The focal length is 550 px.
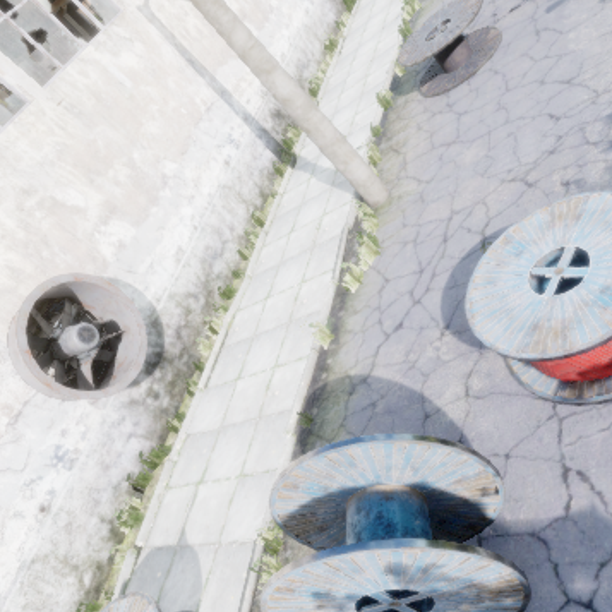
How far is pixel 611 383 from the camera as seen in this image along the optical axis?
514cm

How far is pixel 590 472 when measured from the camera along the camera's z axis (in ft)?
15.8

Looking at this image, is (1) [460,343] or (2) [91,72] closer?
(1) [460,343]

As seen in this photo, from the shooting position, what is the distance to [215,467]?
30.0 ft

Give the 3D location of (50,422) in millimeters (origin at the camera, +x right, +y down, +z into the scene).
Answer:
(-4195, 1936, 9463)

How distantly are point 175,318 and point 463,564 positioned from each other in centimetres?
910

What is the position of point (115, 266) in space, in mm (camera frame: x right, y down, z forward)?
(-3723, -782, 11201)

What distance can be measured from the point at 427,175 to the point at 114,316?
21.3 feet

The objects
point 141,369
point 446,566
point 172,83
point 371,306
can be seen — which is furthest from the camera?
point 172,83

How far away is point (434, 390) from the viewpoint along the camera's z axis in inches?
266

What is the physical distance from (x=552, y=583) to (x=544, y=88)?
7843mm

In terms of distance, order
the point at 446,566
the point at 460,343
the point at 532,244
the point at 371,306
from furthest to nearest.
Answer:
1. the point at 371,306
2. the point at 460,343
3. the point at 532,244
4. the point at 446,566

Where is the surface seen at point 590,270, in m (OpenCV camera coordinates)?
(2.74, -0.34, 5.06)

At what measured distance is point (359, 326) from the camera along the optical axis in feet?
28.5

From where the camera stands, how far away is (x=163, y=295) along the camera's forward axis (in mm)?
11808

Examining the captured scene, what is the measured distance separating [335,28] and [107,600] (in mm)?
19984

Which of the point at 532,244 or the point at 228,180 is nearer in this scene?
the point at 532,244

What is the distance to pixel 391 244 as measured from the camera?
31.0ft

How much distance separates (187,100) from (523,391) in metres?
11.5

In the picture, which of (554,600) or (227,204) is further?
(227,204)

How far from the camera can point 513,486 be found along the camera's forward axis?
5.28 metres

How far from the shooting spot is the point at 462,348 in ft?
22.5

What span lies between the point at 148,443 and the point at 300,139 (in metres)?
9.54
